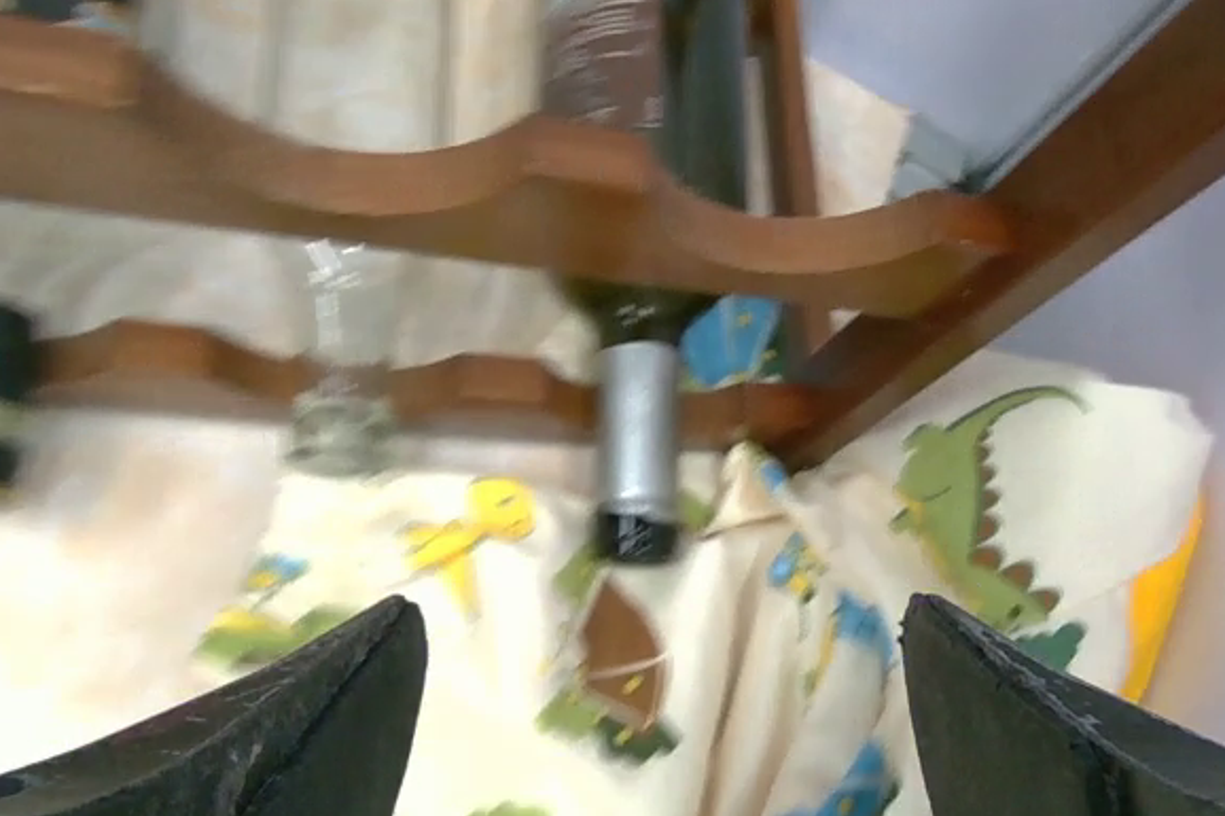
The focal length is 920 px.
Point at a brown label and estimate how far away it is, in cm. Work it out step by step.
Pixel: (605, 87)
Edge pixels: (547, 52), (655, 52)
Apparent size = 655 − 547 = 108 px
Real size ≈ 3.6 cm
Depth = focal length × real size / apparent size = 920 × 3.6 / 108 = 30.7 cm
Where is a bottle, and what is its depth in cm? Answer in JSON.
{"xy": [641, 30], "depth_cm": 29.7}
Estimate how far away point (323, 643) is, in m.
0.118
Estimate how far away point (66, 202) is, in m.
0.185
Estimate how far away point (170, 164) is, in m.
0.173
